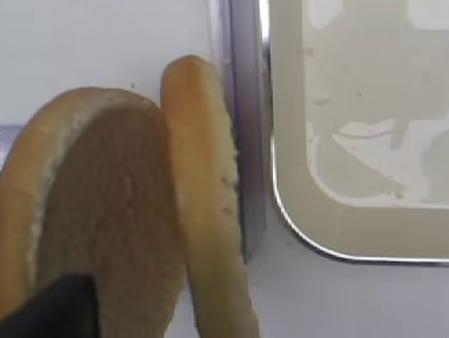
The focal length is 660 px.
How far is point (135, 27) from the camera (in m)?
0.230
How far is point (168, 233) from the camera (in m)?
0.221
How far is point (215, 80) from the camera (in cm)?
18.0
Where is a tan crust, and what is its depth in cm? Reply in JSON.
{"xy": [194, 103], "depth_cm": 16.8}
